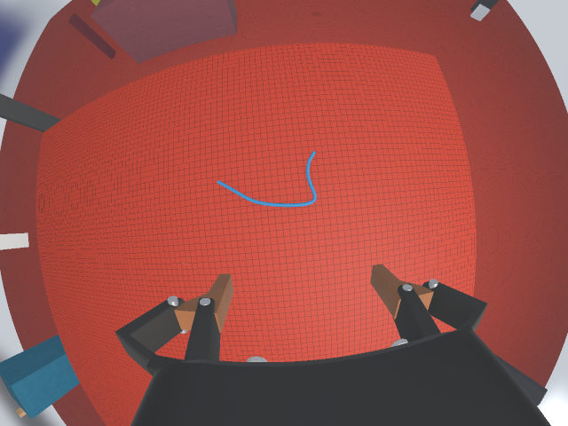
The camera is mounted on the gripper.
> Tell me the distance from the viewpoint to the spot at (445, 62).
around 1.127m
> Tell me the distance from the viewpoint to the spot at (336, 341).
around 0.295m
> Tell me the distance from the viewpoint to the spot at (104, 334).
around 0.307m
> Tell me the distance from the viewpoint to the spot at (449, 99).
around 0.295m
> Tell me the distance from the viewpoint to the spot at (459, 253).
around 0.291m
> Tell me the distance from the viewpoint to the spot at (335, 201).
around 0.299m
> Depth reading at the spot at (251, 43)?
around 1.167m
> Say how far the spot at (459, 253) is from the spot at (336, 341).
around 0.250m
